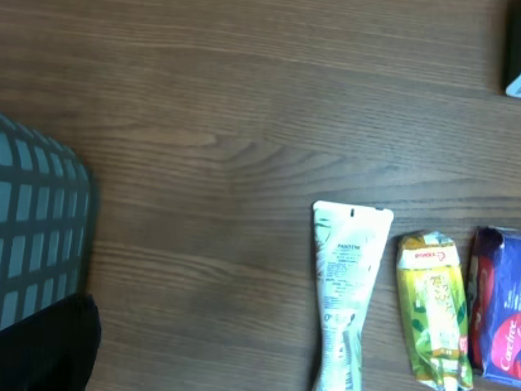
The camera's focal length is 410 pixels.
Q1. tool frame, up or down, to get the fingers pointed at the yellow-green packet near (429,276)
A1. down

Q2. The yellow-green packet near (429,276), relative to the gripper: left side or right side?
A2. right

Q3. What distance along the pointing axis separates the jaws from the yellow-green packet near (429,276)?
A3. 21.7 cm

